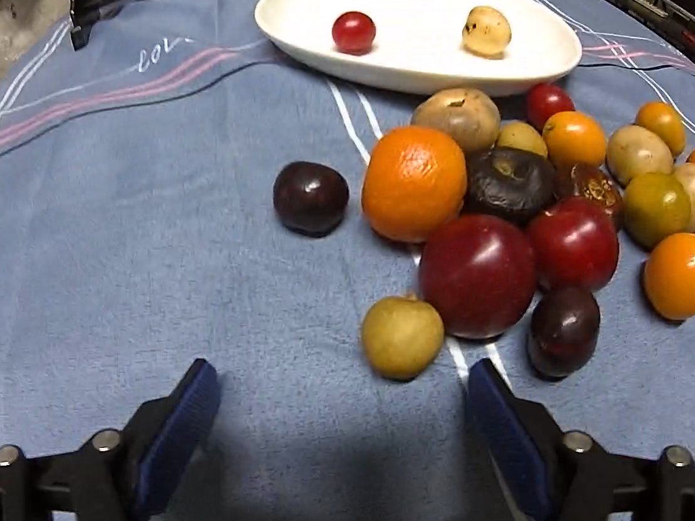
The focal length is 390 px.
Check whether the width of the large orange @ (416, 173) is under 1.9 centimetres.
Nope
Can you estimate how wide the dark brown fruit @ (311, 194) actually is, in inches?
1.2 inches
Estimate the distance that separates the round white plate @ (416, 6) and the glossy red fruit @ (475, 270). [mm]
311 millimetres
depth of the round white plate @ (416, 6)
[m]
0.305 metres
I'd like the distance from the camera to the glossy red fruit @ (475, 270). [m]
0.114 metres
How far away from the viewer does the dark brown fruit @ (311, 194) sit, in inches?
5.9 inches
